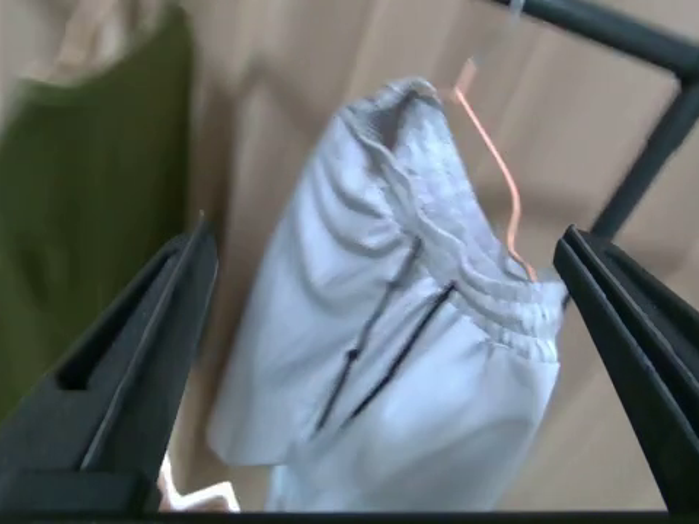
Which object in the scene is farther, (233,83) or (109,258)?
(233,83)

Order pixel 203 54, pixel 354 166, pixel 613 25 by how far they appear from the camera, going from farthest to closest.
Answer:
pixel 203 54 > pixel 354 166 > pixel 613 25

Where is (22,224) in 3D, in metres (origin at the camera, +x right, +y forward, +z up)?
(-0.231, 0.333, 0.026)

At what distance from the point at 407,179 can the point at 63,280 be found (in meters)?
0.29

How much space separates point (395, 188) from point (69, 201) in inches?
10.14

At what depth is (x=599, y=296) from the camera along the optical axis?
128 mm

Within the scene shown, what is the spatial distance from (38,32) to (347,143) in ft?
1.45

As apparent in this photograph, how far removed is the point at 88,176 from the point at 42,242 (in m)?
0.06

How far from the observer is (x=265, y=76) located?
1.984ft

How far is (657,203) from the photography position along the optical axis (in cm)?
59.5

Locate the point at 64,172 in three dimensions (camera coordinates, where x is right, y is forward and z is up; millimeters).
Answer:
(-211, 349, 66)

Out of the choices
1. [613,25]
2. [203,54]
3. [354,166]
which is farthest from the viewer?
[203,54]

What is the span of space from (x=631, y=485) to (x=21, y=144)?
1.08 m

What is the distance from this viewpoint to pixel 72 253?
380 millimetres

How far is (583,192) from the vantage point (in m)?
0.60

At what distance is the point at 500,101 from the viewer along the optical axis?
558mm

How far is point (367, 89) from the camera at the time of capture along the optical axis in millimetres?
579

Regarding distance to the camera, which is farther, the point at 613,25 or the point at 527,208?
the point at 527,208

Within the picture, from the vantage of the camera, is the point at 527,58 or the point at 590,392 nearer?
the point at 527,58

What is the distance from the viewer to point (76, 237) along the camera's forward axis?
378 mm

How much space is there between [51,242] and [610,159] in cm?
59.2

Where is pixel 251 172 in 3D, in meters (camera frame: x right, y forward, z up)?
(-0.140, 0.676, 0.127)

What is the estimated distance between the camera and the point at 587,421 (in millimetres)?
815
